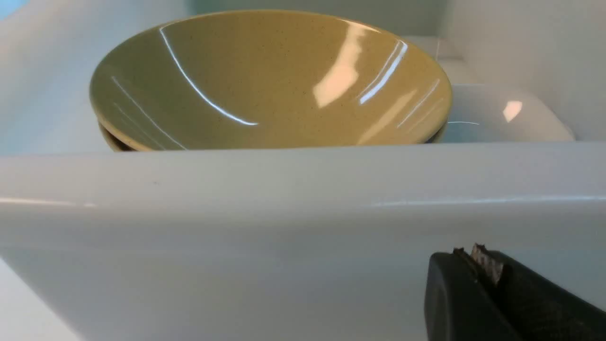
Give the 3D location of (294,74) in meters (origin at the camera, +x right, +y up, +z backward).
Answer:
(-0.009, 0.083, -0.349)

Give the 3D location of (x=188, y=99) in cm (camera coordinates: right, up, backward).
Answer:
(-8.8, 5.8, -32.5)

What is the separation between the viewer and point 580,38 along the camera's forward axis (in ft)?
1.072

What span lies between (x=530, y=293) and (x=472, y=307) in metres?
0.014

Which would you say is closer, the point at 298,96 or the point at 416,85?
the point at 416,85

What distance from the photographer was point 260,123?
13.58 inches

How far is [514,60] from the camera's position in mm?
414

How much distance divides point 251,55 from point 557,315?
1.002ft

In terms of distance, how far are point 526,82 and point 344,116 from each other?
19.0 centimetres

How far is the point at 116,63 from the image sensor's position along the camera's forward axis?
27.7 centimetres

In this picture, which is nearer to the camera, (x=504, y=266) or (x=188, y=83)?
(x=504, y=266)

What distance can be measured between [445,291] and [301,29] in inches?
11.32

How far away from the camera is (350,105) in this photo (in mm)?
327

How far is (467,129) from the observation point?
1.189ft

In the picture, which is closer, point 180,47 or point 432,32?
point 180,47

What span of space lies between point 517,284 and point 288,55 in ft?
0.943

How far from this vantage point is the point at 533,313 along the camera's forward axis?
89 millimetres

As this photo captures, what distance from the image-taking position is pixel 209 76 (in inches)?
13.25

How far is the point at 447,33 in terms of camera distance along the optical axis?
1.837 ft

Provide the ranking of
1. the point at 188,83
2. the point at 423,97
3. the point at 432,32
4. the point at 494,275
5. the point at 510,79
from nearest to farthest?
1. the point at 494,275
2. the point at 423,97
3. the point at 188,83
4. the point at 510,79
5. the point at 432,32

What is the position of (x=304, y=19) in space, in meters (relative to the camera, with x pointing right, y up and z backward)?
(-0.001, 0.124, -0.341)

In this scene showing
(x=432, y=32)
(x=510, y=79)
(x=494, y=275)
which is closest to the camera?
(x=494, y=275)

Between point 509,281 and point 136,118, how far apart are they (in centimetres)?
23.8
